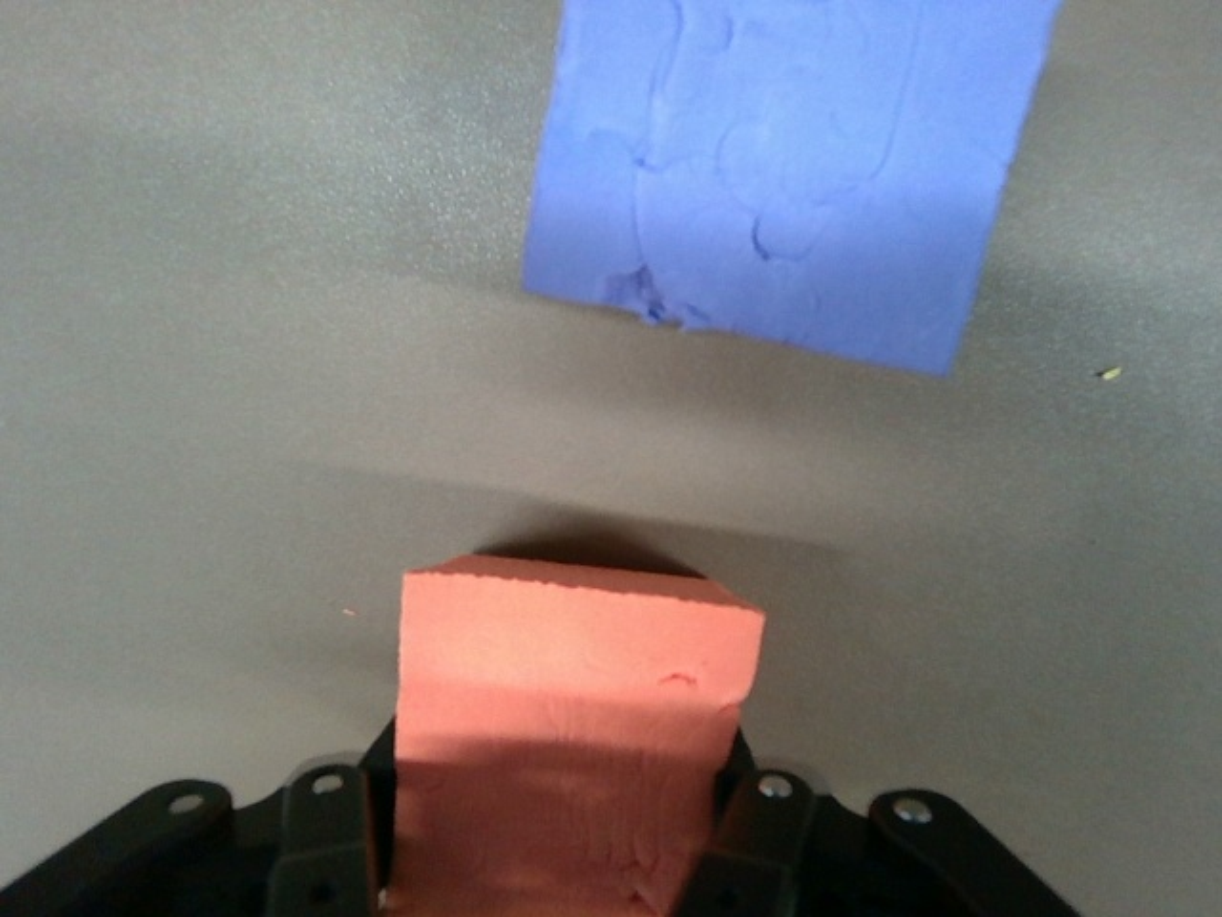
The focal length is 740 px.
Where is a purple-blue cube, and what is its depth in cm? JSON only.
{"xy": [793, 172], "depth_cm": 9.7}
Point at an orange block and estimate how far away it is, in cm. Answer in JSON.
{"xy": [571, 736], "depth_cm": 11.5}
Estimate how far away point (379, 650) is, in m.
0.189
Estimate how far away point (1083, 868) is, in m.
0.189
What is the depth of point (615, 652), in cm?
11.4
